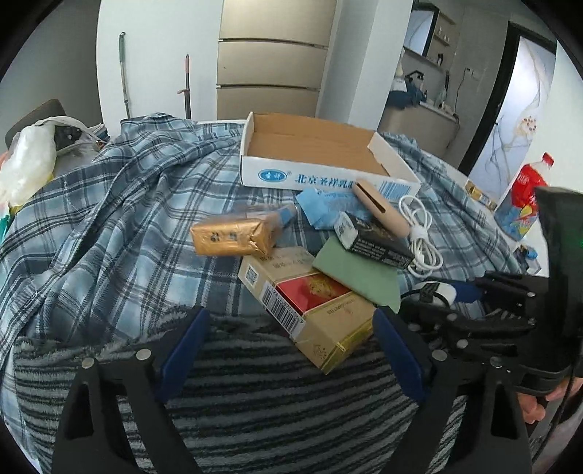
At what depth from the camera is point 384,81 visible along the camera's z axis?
1041mm

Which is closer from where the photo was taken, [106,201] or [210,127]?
[106,201]

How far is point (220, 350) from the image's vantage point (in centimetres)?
9.9

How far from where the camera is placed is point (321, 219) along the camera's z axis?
0.203m

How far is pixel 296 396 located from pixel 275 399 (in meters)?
0.011

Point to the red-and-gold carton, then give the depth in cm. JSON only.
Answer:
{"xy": [310, 303], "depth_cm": 12.0}

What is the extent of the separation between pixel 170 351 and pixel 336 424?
86 mm

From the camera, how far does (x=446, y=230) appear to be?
0.271 m

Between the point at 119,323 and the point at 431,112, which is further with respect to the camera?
the point at 431,112

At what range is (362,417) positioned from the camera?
0.282ft

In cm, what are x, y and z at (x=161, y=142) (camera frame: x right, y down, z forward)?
(-20.3, -14.9, 28.6)

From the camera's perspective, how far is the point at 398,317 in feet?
0.305

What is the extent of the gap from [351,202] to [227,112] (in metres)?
1.027

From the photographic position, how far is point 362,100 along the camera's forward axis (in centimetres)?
113.7

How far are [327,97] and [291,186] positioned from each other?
1.537m

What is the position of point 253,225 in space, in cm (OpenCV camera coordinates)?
(-2.3, -0.7, 13.2)

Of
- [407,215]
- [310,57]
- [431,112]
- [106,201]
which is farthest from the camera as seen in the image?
[431,112]

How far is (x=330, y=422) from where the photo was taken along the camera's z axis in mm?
81
